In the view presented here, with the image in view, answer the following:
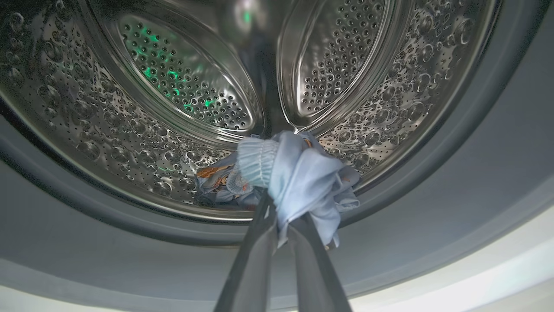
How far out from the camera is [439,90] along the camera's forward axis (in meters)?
0.259

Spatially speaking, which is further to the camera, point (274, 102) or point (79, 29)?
point (274, 102)

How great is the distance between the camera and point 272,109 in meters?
0.439

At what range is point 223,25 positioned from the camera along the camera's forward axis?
34.2 cm

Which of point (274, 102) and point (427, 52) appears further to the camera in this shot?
point (274, 102)

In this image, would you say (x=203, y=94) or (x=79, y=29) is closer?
(x=79, y=29)

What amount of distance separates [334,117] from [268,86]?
15.0 cm

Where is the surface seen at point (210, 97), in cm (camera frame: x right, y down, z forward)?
(-13.0, -13.3, 41.5)

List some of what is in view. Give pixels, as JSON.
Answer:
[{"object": "grey gasket", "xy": [475, 151]}, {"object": "steel drum", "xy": [86, 108]}, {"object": "bunched light-blue garment", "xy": [305, 177]}]

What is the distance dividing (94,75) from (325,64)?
1.233ft

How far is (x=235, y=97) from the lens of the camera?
0.422 meters

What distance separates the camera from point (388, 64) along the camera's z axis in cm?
35.2

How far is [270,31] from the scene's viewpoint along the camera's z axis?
13.84 inches

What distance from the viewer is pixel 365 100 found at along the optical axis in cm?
39.1

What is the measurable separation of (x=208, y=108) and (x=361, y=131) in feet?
0.966

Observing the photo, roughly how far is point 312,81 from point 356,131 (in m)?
0.132

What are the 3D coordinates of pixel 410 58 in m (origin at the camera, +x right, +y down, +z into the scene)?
(0.197, -0.158, 0.309)

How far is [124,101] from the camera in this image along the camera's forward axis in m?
0.340
